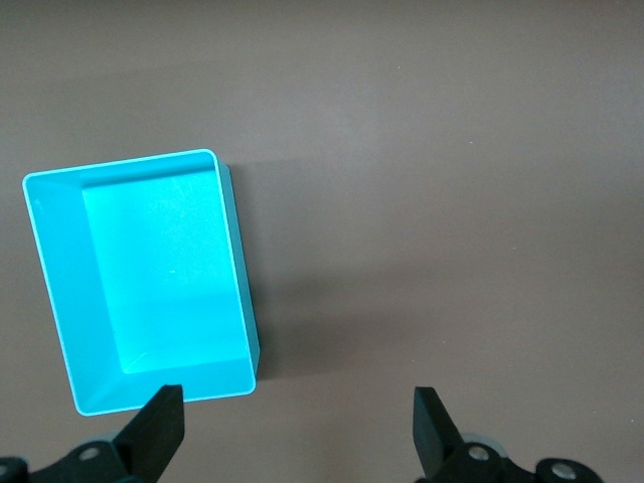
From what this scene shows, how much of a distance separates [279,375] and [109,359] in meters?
0.26

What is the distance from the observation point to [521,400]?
629 millimetres

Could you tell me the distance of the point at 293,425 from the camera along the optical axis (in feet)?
2.06

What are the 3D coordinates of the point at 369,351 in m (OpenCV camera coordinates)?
(0.070, 0.166, 0.613)

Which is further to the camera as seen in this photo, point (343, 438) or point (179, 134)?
point (343, 438)

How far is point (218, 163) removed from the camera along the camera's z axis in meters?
0.47

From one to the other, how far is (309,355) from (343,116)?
1.202 ft

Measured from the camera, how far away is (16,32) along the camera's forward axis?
0.54 meters

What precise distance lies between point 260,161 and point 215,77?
131 millimetres

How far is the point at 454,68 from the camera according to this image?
21.74 inches

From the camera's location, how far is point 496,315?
607mm

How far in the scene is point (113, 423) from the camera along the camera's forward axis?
2.047ft

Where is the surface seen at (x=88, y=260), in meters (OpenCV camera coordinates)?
(-0.345, 0.021, 0.563)

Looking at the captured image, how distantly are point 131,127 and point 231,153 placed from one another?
0.488 ft

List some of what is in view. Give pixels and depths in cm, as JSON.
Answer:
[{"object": "bin", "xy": [141, 278], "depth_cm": 59.0}]

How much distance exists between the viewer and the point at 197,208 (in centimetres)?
57.6

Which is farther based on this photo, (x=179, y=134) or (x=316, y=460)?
(x=316, y=460)

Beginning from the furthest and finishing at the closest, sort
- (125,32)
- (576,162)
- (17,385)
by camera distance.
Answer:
(17,385) → (576,162) → (125,32)
